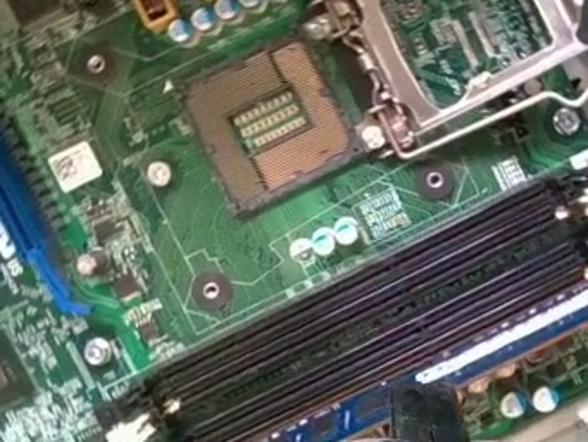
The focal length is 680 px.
Q1. Camera-to-spot at pixel x=193, y=37 range?
A1. The spot at pixel x=193, y=37 sits about 20 centimeters away.

Q2. What's the camera's distance to the spot at pixel x=147, y=375?
A2. The camera is 21 centimeters from the spot at pixel x=147, y=375.

Q3. Depth estimate for the spot at pixel x=402, y=31, please.
A3. 20 centimeters.

